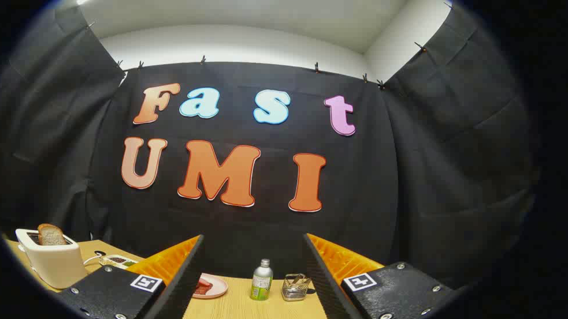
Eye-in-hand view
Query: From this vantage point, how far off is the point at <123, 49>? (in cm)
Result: 125
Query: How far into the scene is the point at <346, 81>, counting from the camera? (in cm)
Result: 125
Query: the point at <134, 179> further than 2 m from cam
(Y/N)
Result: N
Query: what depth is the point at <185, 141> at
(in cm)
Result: 89
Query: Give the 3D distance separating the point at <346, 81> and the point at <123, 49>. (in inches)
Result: 98
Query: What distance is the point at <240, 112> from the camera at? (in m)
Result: 1.00
